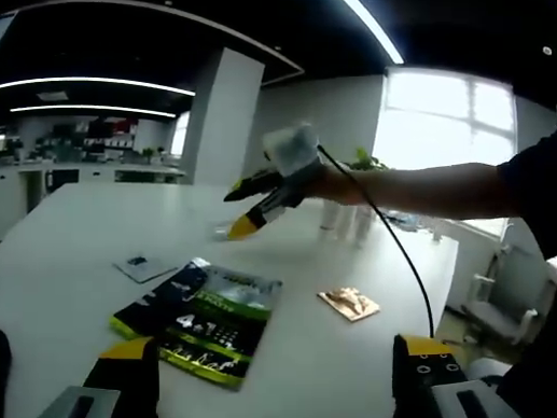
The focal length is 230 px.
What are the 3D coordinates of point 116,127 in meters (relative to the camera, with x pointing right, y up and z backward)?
(-3.545, 1.944, -3.927)

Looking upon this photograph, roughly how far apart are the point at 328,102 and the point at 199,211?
2896 millimetres

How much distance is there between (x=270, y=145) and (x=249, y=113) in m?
2.98

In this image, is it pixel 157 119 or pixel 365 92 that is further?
pixel 157 119

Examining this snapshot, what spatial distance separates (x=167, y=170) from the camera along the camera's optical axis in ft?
8.33

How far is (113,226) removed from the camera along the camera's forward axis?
13.06 inches

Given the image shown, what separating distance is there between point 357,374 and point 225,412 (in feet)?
0.34

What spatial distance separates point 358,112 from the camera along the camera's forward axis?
2.58 m

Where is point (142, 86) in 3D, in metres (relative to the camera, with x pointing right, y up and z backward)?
(-2.880, 2.770, -3.805)

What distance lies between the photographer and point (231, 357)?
0.431ft

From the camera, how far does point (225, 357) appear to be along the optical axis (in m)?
0.13

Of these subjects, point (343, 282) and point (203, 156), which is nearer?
point (343, 282)

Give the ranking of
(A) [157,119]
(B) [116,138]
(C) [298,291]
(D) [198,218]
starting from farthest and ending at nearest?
(A) [157,119], (B) [116,138], (D) [198,218], (C) [298,291]

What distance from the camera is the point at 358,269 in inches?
14.62

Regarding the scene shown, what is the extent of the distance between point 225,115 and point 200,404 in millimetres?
3078

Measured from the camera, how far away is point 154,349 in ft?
0.26

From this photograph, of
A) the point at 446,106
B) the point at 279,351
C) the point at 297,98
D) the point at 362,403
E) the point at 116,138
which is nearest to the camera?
the point at 362,403

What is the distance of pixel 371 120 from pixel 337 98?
0.61 metres

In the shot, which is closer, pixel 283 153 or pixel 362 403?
pixel 362 403

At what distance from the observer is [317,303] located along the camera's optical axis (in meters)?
0.24

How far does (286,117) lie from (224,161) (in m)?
1.25

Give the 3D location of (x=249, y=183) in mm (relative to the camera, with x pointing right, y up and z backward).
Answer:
(-50, 45, -395)

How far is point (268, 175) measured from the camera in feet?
1.24
